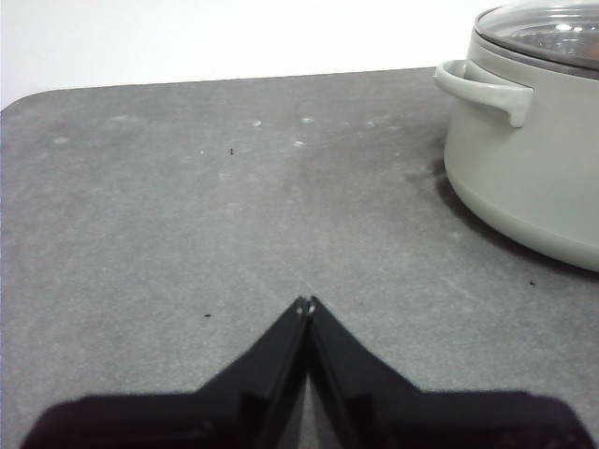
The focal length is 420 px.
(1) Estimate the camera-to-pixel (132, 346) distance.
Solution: 254 millimeters.
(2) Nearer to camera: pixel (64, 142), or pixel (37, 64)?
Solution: Pixel (64, 142).
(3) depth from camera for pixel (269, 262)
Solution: 314 millimeters.
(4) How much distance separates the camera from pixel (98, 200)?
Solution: 392 millimeters.
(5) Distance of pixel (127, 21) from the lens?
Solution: 646 millimeters.
